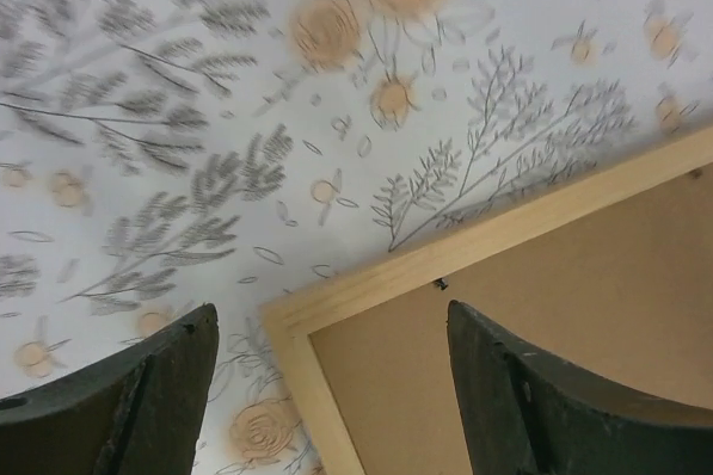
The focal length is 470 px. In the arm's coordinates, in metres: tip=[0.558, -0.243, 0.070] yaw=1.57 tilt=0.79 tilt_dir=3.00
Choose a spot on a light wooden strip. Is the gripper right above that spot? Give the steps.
Light wooden strip: pixel (348, 295)
Going straight down, the gripper lands at: (318, 295)
Gap right in the picture: about 0.012 m
Gap up in the picture: about 0.000 m
Picture right, in the arm's axes = (cos(yaw), sin(yaw)) = (cos(1.57), sin(1.57)) = (0.001, 1.000)
Picture up, in the arm's axes = (-sin(yaw), cos(yaw)) = (-1.000, 0.001)
Move = gap right * picture right + gap up * picture up = 0.012 * (0.001, 1.000) + 0.000 * (-1.000, 0.001) = (0.000, 0.012) m
Target = tip + move = (0.558, -0.243) + (0.000, 0.012) = (0.558, -0.231) m
Distance to move = sqrt(0.000^2 + 0.012^2) = 0.012 m
Lined up (within 0.02 m)? 0.012 < 0.02, so yes
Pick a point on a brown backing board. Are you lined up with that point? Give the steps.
Brown backing board: pixel (610, 290)
Going straight down, the gripper lands at: (318, 295)
Gap right in the picture: about 0.139 m
Gap up in the picture: about -0.004 m
Picture right, in the arm's axes = (cos(yaw), sin(yaw)) = (cos(1.57), sin(1.57)) = (0.001, 1.000)
Picture up, in the arm's axes = (-sin(yaw), cos(yaw)) = (-1.000, 0.001)
Move = gap right * picture right + gap up * picture up = 0.139 * (0.001, 1.000) + (-0.004) * (-1.000, 0.001) = (0.004, 0.139) m
Target = tip + move = (0.558, -0.243) + (0.004, 0.139) = (0.562, -0.104) m
Distance to move = sqrt(0.004^2 + 0.139^2) = 0.139 m
Lined up (within 0.02 m)? 0.139 >= 0.02, so no
